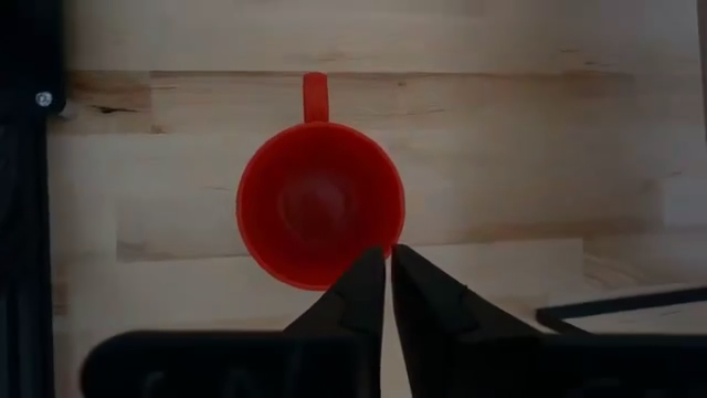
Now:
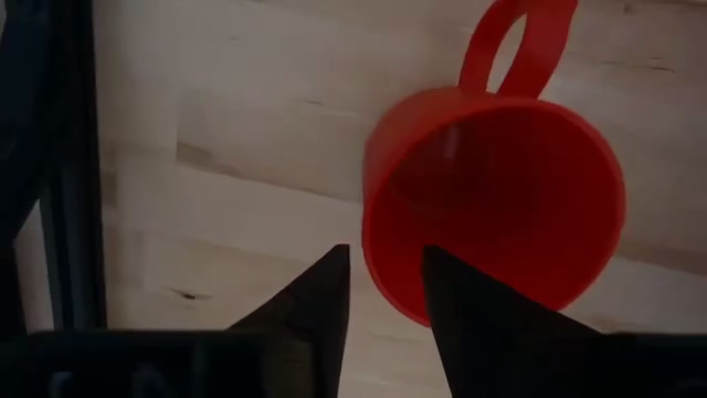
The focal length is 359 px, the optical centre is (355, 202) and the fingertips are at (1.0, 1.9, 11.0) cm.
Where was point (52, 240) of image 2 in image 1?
[3, 356]
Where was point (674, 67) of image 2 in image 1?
[444, 108]
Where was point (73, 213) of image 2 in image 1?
[26, 324]
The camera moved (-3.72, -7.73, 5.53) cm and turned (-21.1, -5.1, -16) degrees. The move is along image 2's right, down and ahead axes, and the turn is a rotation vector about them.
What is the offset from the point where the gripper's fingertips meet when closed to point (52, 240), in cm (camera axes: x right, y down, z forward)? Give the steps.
Match in image 1: (3, 356)
Lens distortion: small
Without the rotation = (3, 356) rotated by (21.1, 5.1, 16) degrees = (63, 126)
Shift in y = 126 - 240 = -114 px
Pixels from centre = 126 - 202 = -76 px
Depth = (focal length * move down - pixels from centre * move ahead) / shift = (359 * (-7.73) - (-76) * 5.53) / (-114) = (-2775.07 - (-420.28)) / (-114) = -2354.79 / (-114) = 20.7 cm
Right of the camera: about -17.8 cm
Down from the camera: about 2.2 cm
From the fingertips = (right, down, depth) - fingertips = (-17.8, 2.2, 20.7) - (1.0, 1.9, 11.0) = (-18.8, 0.3, 9.7) cm
Is that point where the fingertips would close? no
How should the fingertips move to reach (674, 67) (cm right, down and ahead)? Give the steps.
Match in image 1: (444, 108)
Lens distortion: small
Without the rotation = (444, 108) rotated by (21.1, 5.1, 16) degrees = (547, -18)
Shift in x = 547 - 674 = -127 px
Pixels from centre = 547 - 355 = 192 px
Depth = (focal length * move right - pixels from centre * move ahead) / shift = (359 * (-3.72) - 192 * 5.53) / (-127) = (-1335.48 - 1061.76) / (-127) = -2397.24 / (-127) = 18.9 cm
Right of the camera: about 17.0 cm
Down from the camera: about -7.2 cm
From the fingertips = (right, down, depth) - fingertips = (17.0, -7.2, 18.9) - (1.0, 1.9, 11.0) = (16.0, -9.1, 7.9) cm
Is that point where the fingertips would close? no
